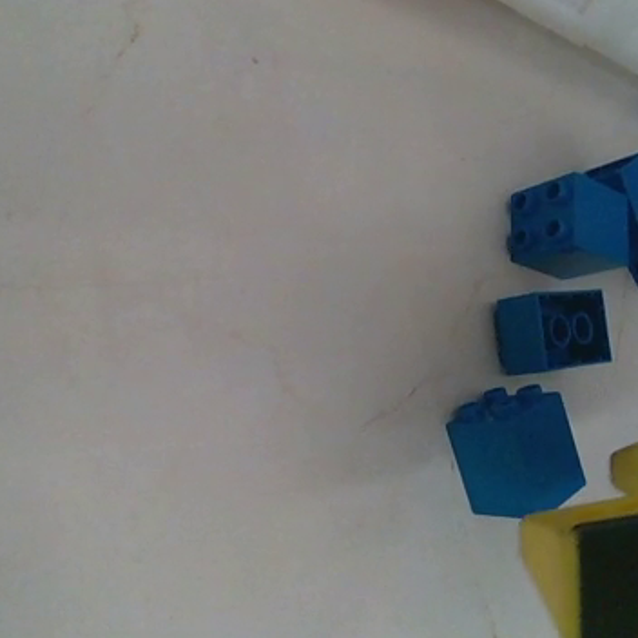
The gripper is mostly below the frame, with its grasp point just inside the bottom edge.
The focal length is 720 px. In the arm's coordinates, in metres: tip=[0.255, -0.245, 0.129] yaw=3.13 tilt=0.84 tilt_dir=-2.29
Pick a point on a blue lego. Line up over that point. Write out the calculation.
Blue lego: at (512, 441)
Where the gripper would land: (27, 558)
Error right in the picture ≈ 0.159 m
Error up in the picture ≈ 0.032 m
Picture right, in the arm's axes = (cos(yaw), sin(yaw)) = (cos(3.13), sin(3.13)) = (-1.000, 0.012)
Picture up, in the arm's axes = (-sin(yaw), cos(yaw)) = (-0.012, -1.000)
Move = error right × picture right + error up × picture up = 0.159 × (-1.000, 0.012) + 0.032 × (-0.012, -1.000) = (-0.159, -0.030) m
Goal = tip + move = (0.255, -0.245) + (-0.159, -0.030) = (0.096, -0.275) m
Length of the move = √((-0.159)² + (-0.030)²) = 0.162 m
Lined up already (within 0.02 m)? 0.162 ≥ 0.02, so no
